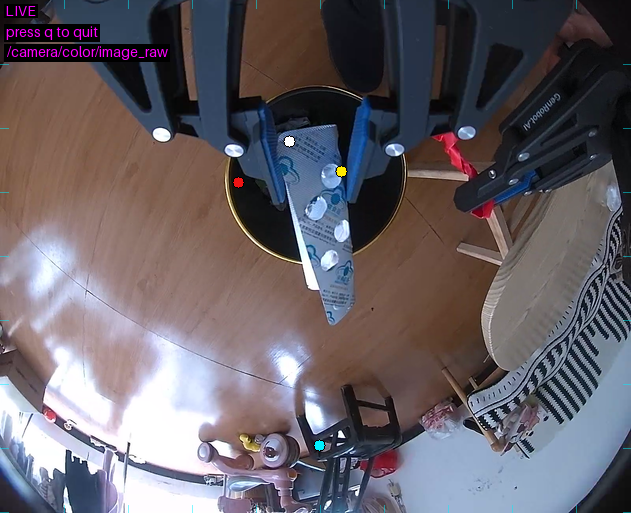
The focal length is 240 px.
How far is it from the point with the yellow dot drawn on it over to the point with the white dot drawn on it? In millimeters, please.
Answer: approx 30 mm
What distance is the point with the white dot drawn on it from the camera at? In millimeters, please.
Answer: 97 mm from the camera.
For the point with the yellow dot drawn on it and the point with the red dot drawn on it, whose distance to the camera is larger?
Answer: The point with the red dot drawn on it is deeper.
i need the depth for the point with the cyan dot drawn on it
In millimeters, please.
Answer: 903 mm, roughly.
